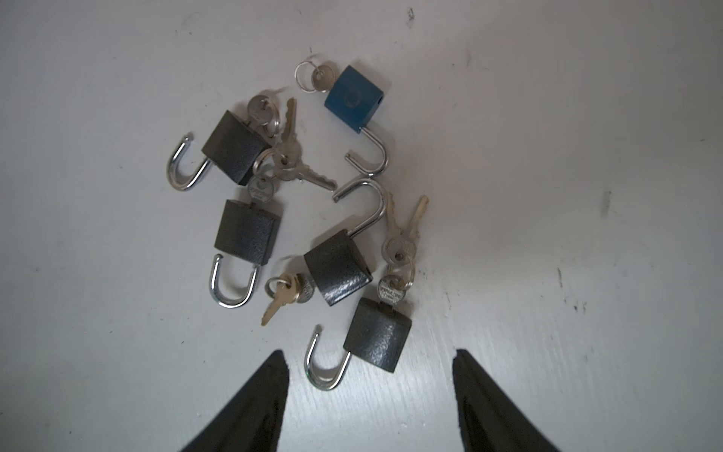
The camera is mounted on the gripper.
What would the coordinates of the small blue padlock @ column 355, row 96 be in the camera's reference frame (x right, y down, z forward), in mm?
-8, -63, 138
Give three numbers, x, y, z, in mm: the position of the black lock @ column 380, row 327 relative to the camera, with axes x right, y down, z forward.
5, 55, 139
Could you estimate the x, y, z coordinates of the key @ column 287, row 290 relative to the camera? I'd like them in mm, and the axes are x right, y down, z forward.
-49, 39, 148
